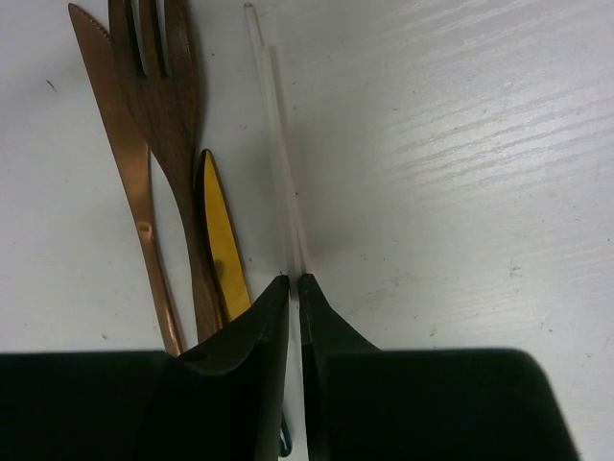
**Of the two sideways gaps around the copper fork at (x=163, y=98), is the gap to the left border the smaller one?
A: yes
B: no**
A

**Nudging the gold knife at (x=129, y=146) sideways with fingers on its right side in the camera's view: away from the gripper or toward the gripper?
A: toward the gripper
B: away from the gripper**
B

